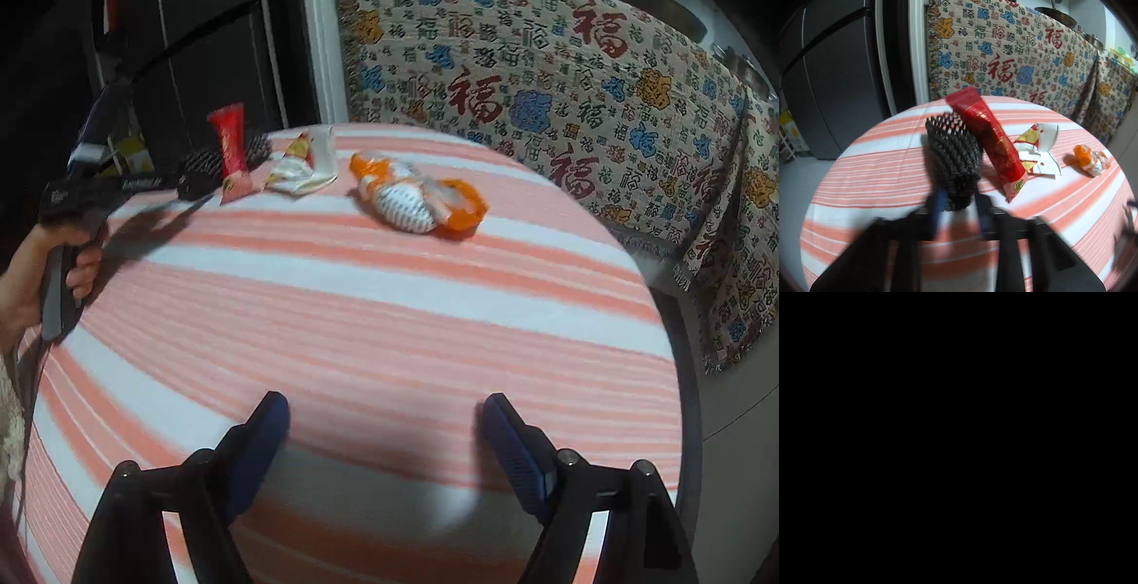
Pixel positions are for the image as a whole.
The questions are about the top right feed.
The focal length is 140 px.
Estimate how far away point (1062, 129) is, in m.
0.247
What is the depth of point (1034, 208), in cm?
13.0
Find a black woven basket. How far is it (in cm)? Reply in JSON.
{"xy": [954, 155], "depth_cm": 11.9}
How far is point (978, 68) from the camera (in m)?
0.506
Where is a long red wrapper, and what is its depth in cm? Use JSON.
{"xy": [988, 139], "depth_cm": 13.1}
